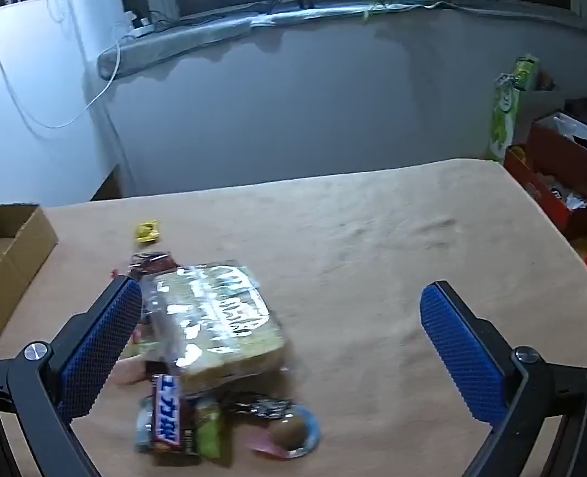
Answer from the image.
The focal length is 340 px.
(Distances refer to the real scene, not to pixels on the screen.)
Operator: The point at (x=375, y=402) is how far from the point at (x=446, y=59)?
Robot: 82.3 centimeters
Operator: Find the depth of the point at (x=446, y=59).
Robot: 71.6 centimeters
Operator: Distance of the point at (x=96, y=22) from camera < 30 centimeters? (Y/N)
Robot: N
